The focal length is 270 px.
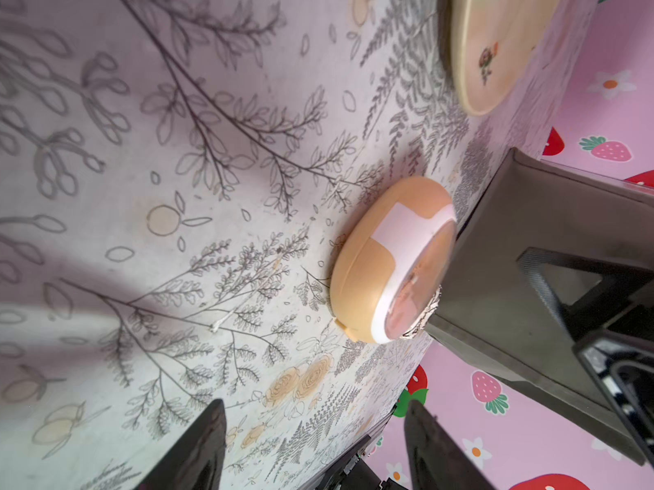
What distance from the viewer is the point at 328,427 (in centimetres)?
30.0

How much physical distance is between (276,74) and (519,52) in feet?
0.627

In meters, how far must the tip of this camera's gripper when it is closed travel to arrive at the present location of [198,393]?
0.061

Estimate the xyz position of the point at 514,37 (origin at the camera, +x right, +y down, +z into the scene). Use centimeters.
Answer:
(11.6, -12.0, 17.8)

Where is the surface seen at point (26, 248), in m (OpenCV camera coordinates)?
(-0.066, 0.001, 0.058)

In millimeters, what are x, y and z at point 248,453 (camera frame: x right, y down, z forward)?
(-54, 133, 181)

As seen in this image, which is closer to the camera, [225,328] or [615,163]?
[225,328]

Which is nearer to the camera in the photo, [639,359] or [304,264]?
[304,264]

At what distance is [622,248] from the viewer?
0.286m

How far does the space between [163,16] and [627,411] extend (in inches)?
10.68

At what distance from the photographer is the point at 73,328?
71 mm

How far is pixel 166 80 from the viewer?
2.57 inches

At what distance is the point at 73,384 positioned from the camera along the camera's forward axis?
7.7 cm

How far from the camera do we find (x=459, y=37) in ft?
0.441

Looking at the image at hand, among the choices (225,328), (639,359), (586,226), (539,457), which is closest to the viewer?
(225,328)

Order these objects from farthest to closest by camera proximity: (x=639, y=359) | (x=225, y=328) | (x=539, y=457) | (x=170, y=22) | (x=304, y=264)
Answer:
1. (x=539, y=457)
2. (x=639, y=359)
3. (x=304, y=264)
4. (x=225, y=328)
5. (x=170, y=22)

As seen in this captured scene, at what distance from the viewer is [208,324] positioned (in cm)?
10.6

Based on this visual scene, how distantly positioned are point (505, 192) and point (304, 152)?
0.349m

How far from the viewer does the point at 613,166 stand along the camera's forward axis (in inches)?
24.44

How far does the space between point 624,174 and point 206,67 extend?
883mm

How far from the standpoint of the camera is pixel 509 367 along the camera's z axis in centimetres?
29.6

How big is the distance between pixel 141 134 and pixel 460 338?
1.156ft

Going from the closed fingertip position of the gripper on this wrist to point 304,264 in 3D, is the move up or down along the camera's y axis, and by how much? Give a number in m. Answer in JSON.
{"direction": "up", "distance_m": 0.044}

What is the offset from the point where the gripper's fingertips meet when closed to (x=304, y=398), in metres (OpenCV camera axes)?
(-0.016, 0.060, 0.119)

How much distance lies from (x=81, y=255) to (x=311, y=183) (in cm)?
7.9

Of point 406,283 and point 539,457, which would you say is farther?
point 539,457

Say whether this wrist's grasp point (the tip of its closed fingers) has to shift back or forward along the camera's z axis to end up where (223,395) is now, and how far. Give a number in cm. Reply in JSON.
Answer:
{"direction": "forward", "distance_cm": 4.0}
